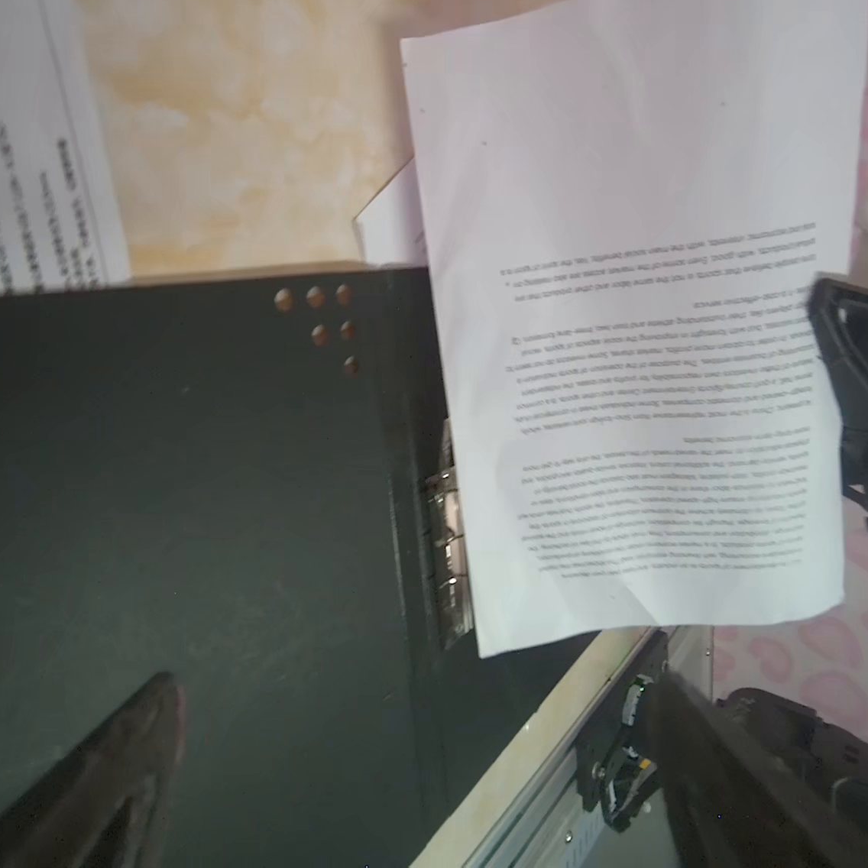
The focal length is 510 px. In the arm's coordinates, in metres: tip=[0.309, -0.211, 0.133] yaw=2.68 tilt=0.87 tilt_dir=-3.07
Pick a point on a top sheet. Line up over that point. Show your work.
Top sheet: at (637, 124)
Going straight down, the gripper lands at: (155, 549)
Error right in the image ~ 0.178 m
Error up in the image ~ 0.160 m
Image right, in the arm's axes = (cos(yaw), sin(yaw)) = (cos(2.68), sin(2.68)) = (-0.895, 0.445)
Image up, in the arm's axes = (-sin(yaw), cos(yaw)) = (-0.445, -0.895)
Move = error right * image right + error up * image up = 0.178 * (-0.895, 0.445) + 0.160 * (-0.445, -0.895) = (-0.231, -0.064) m
Goal = tip + move = (0.309, -0.211) + (-0.231, -0.064) = (0.078, -0.275) m
Distance to move = sqrt((-0.231)**2 + (-0.064)**2) = 0.240 m
Lined up already (within 0.02 m)? 0.240 >= 0.02, so no
